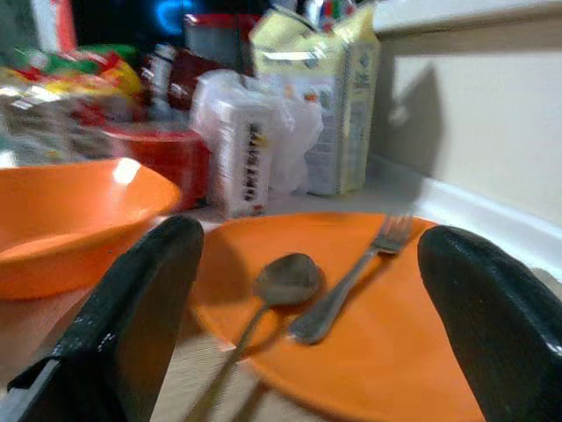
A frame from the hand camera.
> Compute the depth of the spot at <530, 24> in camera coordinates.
295 millimeters.
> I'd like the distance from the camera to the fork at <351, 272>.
256 millimeters.
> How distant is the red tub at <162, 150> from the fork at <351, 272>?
208 millimeters.
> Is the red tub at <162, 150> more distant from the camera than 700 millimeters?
No.
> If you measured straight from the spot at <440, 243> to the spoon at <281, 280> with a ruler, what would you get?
161 millimeters.
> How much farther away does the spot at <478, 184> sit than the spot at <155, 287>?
289 millimeters.
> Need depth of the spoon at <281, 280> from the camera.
243 millimeters.
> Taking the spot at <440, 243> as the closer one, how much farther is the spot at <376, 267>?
180 millimeters.
